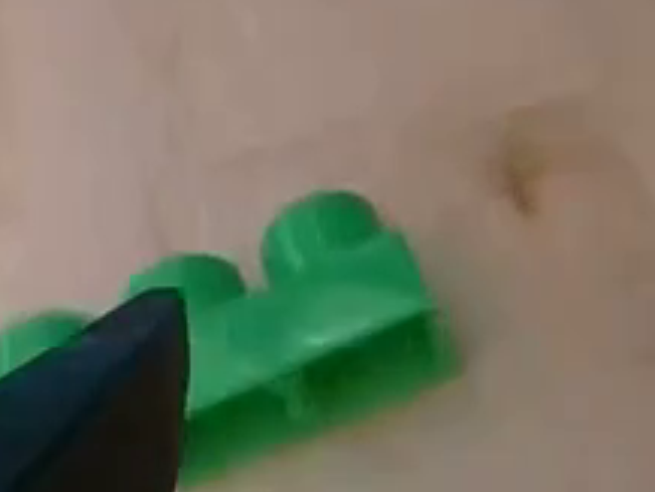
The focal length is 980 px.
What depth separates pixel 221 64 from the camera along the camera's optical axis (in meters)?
0.242

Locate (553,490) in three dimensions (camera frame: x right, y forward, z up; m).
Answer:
(0.043, 0.188, -0.046)

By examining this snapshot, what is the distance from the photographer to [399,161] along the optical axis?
0.725 feet

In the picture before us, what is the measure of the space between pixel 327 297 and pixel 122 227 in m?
0.071

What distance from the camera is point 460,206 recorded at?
21.4 cm

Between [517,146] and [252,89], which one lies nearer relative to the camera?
[517,146]

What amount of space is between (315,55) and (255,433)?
0.303ft

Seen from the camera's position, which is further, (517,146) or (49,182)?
(49,182)

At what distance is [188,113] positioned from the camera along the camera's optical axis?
0.783 ft

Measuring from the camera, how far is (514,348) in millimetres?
200

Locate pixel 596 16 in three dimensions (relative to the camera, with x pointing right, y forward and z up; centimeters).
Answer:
(6.2, 22.4, 5.3)

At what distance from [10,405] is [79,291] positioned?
15.1cm

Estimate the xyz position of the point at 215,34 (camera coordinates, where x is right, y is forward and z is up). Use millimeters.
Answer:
(-28, 246, 54)

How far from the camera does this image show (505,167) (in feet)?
0.704

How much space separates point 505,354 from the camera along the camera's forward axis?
200 millimetres

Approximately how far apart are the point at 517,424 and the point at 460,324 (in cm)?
2.3

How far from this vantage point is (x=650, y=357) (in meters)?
0.193

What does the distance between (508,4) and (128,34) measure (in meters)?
0.097

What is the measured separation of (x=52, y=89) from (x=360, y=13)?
0.082m

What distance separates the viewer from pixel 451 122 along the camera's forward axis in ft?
0.727
